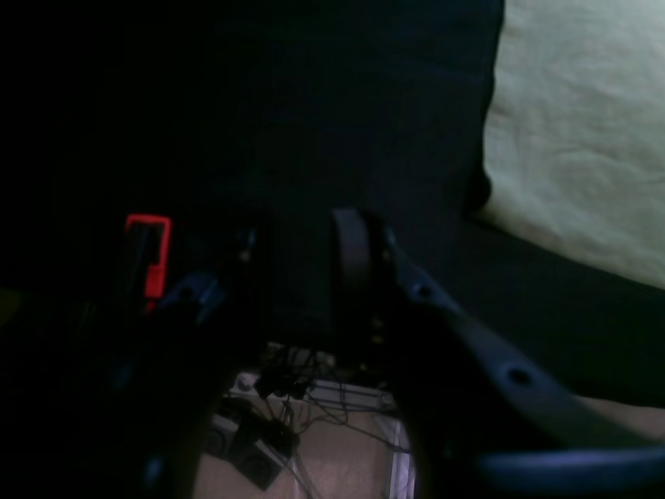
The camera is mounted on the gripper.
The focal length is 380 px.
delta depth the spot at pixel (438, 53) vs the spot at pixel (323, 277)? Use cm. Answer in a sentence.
It's 6.3 centimeters farther away.
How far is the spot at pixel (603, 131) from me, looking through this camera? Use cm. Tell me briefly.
Somewhere near 32.4 centimeters.
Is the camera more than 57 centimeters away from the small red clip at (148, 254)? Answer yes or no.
no
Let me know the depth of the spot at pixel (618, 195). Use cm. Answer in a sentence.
That's 30.9 centimeters.
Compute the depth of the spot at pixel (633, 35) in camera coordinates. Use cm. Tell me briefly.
About 36.5 centimeters from the camera.
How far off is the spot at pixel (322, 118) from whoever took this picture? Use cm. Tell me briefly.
Approximately 28.9 centimeters.
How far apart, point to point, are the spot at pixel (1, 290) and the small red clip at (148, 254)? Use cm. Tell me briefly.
Close to 10.3 centimeters.
